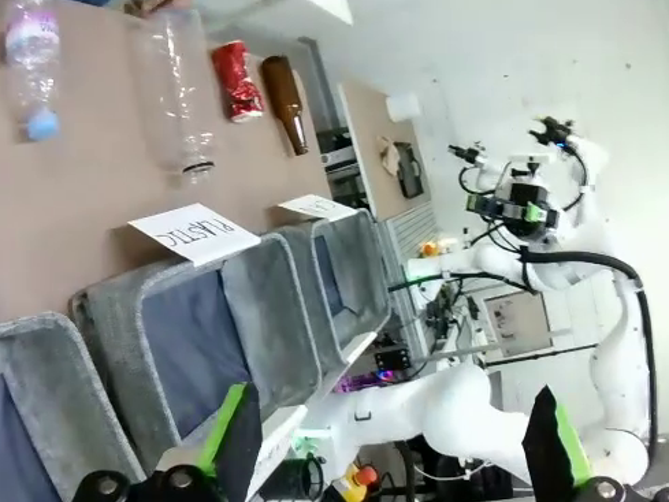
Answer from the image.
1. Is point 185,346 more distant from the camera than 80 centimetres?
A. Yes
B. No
B.
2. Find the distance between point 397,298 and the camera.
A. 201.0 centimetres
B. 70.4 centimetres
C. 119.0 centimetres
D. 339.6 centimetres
A.
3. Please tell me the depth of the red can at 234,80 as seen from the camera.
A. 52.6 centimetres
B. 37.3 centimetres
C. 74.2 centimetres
C.
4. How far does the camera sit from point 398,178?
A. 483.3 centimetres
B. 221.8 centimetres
B.
